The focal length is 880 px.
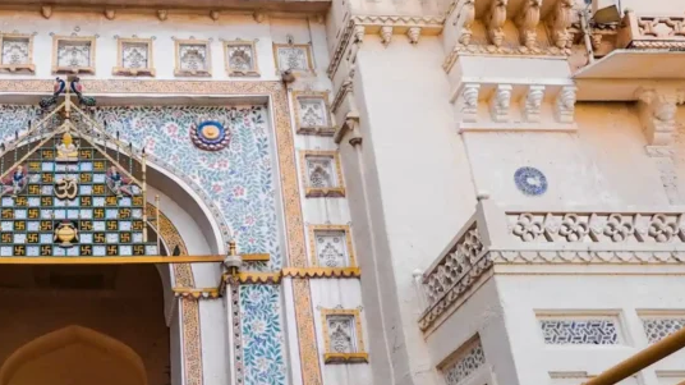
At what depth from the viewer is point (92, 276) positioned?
14.0 metres

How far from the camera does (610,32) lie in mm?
11607

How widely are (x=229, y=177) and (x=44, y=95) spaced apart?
2588 millimetres

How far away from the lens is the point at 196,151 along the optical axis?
11231 millimetres

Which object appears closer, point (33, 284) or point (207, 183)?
point (207, 183)

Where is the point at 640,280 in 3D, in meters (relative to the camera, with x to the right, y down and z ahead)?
(2.69, 0.81, 8.16)

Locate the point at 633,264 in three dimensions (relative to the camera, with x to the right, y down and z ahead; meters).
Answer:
(2.64, 0.66, 8.22)

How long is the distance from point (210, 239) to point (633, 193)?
5.18m

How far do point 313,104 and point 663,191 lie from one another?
14.8 ft

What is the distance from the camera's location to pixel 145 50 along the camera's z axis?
1174 cm

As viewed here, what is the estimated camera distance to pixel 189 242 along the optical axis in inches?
429

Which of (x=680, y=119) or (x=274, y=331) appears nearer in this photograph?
(x=274, y=331)

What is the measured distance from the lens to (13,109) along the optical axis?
11.1 metres

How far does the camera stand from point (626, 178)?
1108cm

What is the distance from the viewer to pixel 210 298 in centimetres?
1042

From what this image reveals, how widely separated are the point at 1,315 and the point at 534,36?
9117mm

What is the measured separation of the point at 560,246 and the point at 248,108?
5149mm

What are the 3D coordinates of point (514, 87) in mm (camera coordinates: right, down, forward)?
(2038, -1243, 10804)

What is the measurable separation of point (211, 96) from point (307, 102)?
127 cm

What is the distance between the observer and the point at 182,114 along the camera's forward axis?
11555 millimetres

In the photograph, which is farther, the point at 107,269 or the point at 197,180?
the point at 107,269
